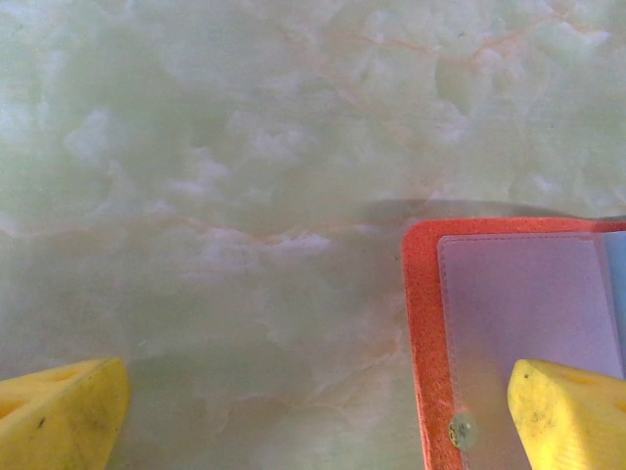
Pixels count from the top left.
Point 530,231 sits 12 centimetres from the camera.
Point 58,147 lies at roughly 10 centimetres from the camera.
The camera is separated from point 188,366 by 10 centimetres.
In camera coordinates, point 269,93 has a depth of 11 centimetres.
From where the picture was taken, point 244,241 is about 11 centimetres away.
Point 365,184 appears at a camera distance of 12 centimetres.
